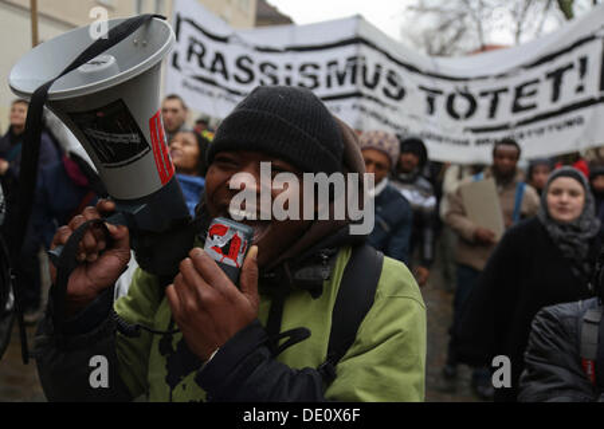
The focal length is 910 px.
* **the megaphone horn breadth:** 192mm
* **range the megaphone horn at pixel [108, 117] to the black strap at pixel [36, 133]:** 94mm
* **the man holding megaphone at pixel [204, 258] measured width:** 524mm
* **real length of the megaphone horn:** 348mm
